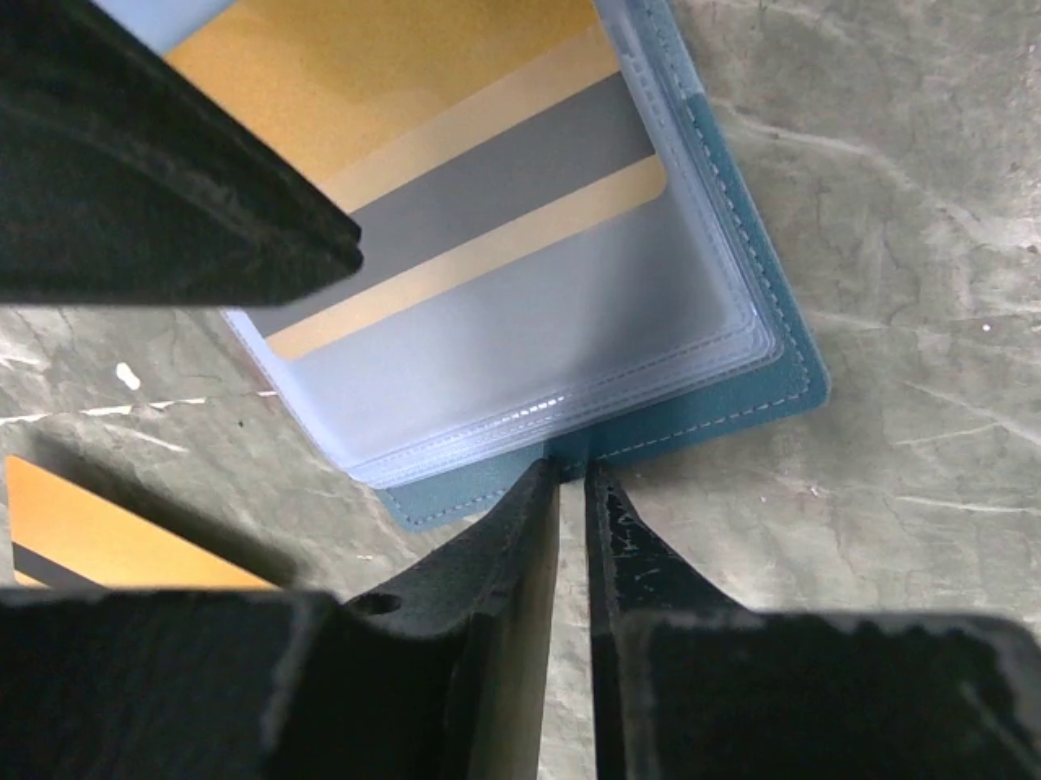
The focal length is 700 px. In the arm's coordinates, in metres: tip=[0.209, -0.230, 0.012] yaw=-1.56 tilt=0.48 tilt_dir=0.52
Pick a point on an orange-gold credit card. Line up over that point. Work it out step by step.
Orange-gold credit card: pixel (83, 545)
Going straight down, the gripper lands at: (578, 465)
Offset right in the picture ≈ -0.140 m
Offset up in the picture ≈ -0.043 m
Picture right, in the arm's axes = (cos(yaw), sin(yaw)) = (cos(-1.56), sin(-1.56)) = (0.011, -1.000)
Picture up, in the arm's axes = (-sin(yaw), cos(yaw)) = (1.000, 0.011)
Move = offset right · picture right + offset up · picture up = -0.140 · (0.011, -1.000) + (-0.043) · (1.000, 0.011) = (-0.045, 0.140) m
New position = tip + move = (0.209, -0.230) + (-0.045, 0.140) = (0.164, -0.090) m
Distance to move = √((-0.045)² + 0.140²) = 0.147 m
Lined up to begin with (within 0.02 m)? 0.147 ≥ 0.02, so no
